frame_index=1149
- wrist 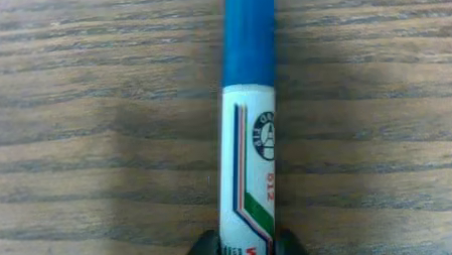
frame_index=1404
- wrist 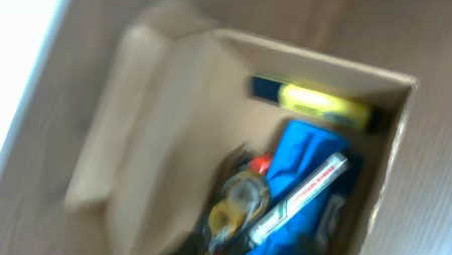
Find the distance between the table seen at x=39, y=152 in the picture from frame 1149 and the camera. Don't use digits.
Eleven centimetres
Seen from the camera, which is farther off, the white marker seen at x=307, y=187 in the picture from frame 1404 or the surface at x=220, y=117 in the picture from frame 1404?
The surface at x=220, y=117 in the picture from frame 1404
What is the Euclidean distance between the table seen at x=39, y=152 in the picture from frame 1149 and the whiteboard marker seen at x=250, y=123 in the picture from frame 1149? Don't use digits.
Seven centimetres
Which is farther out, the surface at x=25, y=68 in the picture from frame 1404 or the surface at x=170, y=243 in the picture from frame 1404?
The surface at x=25, y=68 in the picture from frame 1404
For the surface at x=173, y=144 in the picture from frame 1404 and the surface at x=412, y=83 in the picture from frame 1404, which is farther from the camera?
The surface at x=173, y=144 in the picture from frame 1404
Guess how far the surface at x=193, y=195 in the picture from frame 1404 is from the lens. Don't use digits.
Thirty centimetres
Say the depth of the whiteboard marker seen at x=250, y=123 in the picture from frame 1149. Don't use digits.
Nine centimetres
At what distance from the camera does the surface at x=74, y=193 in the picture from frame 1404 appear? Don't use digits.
Thirty-four centimetres
